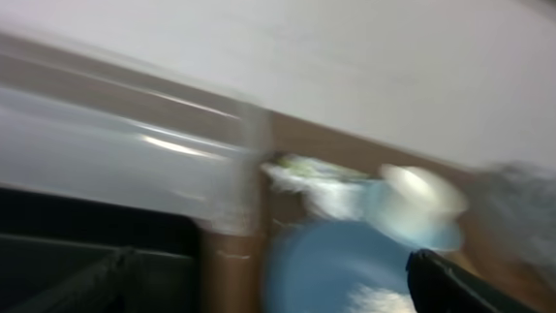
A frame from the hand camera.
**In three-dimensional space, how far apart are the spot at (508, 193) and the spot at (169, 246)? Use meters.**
0.554m

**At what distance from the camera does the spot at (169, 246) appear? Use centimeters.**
27.8cm

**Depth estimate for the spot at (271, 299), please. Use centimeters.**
27.0cm

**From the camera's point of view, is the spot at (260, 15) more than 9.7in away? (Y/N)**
Y

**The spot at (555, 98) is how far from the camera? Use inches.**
28.6in

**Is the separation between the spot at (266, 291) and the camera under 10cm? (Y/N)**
N

